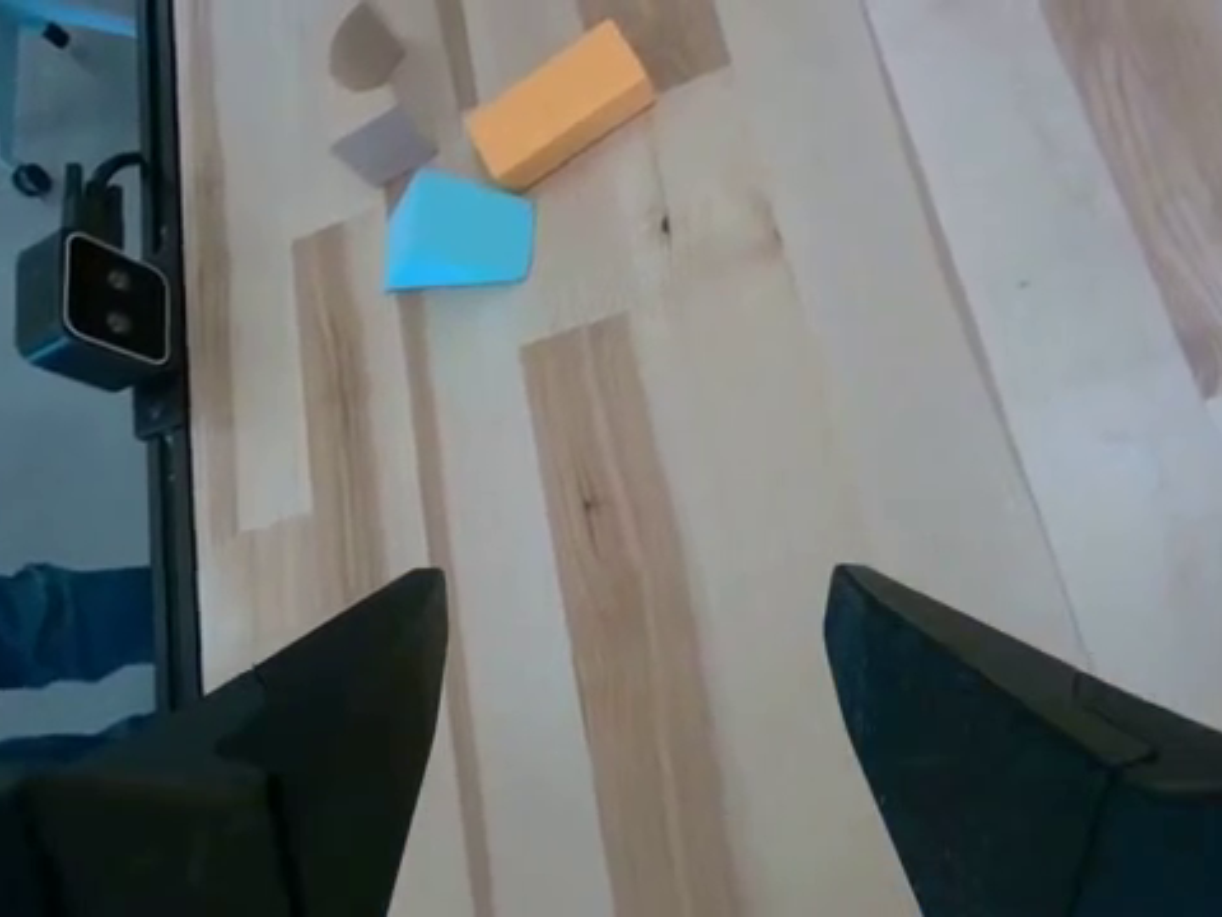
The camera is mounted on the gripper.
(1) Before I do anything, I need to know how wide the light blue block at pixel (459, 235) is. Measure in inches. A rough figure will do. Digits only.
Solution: 2
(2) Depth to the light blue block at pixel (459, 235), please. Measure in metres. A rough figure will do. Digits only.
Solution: 0.28
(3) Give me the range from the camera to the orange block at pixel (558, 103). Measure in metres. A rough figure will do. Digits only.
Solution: 0.27
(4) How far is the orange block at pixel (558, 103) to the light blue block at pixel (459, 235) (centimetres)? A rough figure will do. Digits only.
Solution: 6
